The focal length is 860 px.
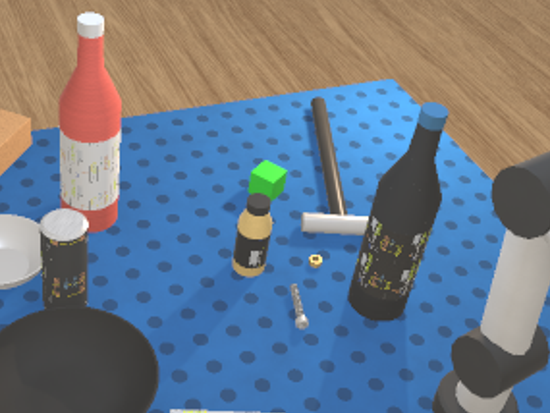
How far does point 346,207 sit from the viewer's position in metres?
1.260

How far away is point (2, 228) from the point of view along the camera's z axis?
1098 mm

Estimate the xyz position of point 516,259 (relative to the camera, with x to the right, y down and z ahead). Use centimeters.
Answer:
(23.3, 5.1, 83.2)

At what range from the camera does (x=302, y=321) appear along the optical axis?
1.057 meters

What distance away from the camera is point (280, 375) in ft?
3.308

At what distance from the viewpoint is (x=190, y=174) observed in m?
1.268

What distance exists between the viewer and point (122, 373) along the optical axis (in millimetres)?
967

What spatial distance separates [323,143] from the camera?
1.335 metres

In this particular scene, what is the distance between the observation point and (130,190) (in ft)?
4.010

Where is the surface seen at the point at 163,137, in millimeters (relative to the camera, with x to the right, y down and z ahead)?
(-175, -107, 1327)

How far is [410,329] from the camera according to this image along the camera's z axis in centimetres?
109.4

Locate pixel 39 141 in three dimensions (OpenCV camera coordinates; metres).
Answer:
(-0.354, -0.097, 1.277)
